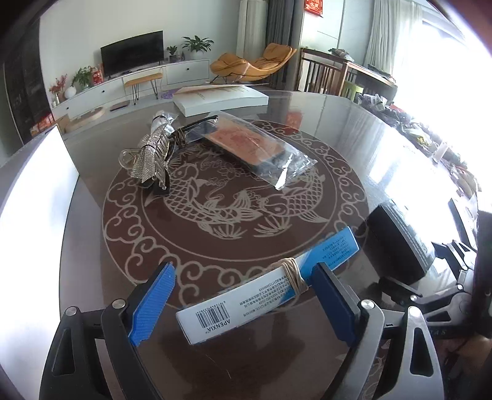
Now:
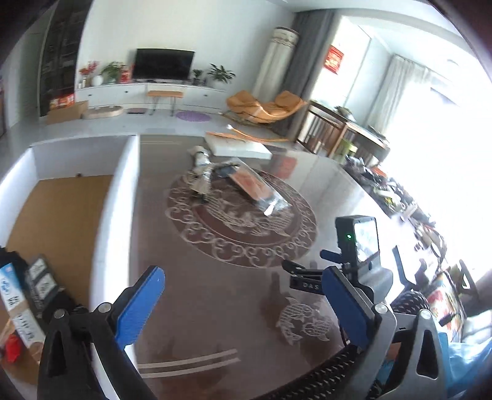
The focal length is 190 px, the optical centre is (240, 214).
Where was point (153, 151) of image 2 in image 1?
[105, 139]
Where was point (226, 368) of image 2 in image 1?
out of view
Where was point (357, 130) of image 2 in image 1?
[359, 69]
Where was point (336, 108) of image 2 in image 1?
[330, 51]
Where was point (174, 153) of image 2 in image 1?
[129, 131]
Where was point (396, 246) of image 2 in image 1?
[451, 199]
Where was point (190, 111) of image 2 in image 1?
[175, 89]
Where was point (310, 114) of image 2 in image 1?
[304, 62]
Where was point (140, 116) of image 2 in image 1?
[124, 109]
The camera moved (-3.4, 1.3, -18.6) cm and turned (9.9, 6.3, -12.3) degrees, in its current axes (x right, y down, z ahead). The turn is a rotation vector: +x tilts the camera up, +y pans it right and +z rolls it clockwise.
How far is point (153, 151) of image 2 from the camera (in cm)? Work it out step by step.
Same point in image 1: (105, 139)
Lens distortion: too large to triangulate
Estimated depth ~ 47.5 cm
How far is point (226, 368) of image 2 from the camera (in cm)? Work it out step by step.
Same point in image 1: out of view, so can't triangulate
Estimated depth ~ 17.8 cm
